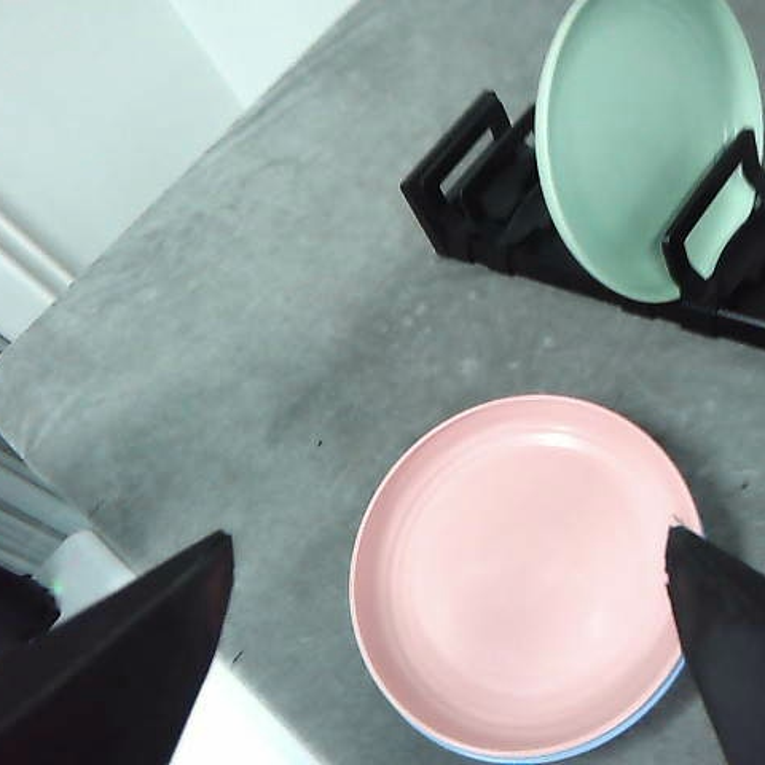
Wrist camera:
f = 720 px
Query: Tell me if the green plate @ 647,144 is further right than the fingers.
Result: yes
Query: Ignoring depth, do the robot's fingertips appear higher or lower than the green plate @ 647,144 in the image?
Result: lower
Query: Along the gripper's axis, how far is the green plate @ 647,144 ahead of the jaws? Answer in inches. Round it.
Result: 15
